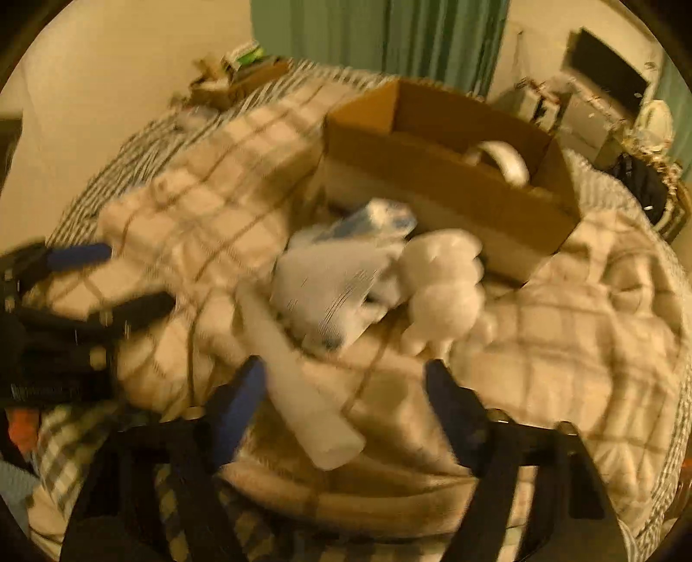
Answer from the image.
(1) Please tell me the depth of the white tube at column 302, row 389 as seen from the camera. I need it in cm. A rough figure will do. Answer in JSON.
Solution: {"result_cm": 13}
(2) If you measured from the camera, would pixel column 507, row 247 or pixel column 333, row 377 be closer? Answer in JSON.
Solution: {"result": "pixel column 333, row 377"}
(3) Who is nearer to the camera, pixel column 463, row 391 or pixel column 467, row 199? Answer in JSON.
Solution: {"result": "pixel column 463, row 391"}
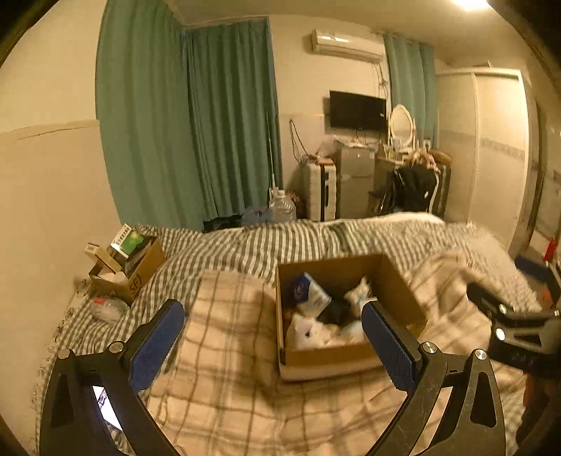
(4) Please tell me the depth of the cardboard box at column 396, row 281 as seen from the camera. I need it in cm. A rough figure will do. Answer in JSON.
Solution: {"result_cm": 33}
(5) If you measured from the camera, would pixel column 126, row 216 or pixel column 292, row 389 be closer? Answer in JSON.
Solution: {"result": "pixel column 292, row 389"}
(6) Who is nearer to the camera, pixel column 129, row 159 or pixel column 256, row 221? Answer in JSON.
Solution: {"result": "pixel column 129, row 159"}
